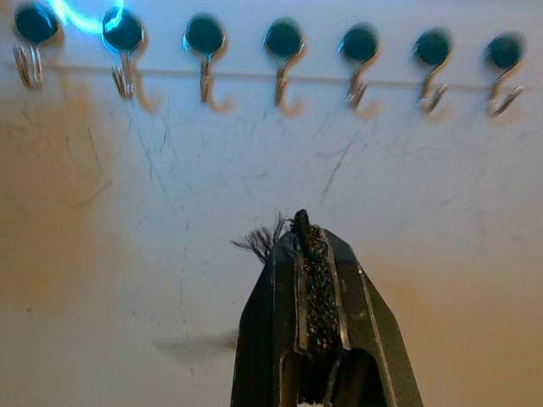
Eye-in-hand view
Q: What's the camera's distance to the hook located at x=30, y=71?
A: 19 cm.
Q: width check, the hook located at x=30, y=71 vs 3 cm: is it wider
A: Nope.
